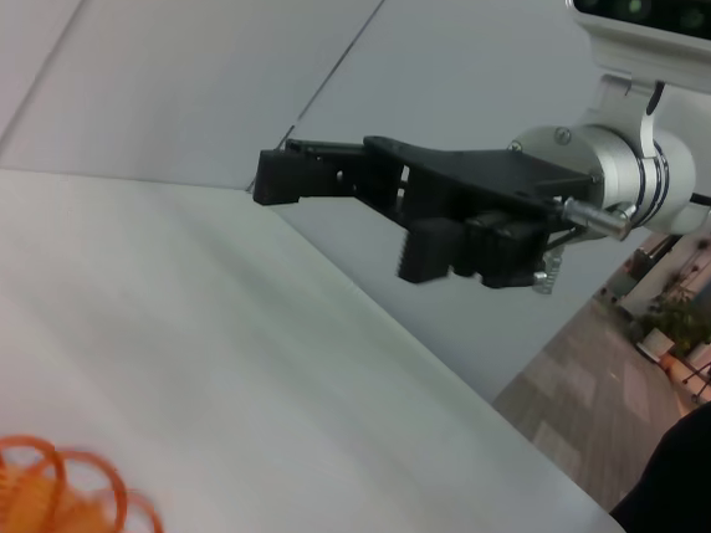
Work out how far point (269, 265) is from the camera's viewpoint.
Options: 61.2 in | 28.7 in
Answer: 28.7 in
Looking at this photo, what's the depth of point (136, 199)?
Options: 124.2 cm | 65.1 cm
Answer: 65.1 cm
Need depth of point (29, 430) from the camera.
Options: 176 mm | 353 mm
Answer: 353 mm
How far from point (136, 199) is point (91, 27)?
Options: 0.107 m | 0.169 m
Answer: 0.169 m
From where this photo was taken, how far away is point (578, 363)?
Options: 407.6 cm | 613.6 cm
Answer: 407.6 cm
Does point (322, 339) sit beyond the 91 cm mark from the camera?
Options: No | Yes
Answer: No
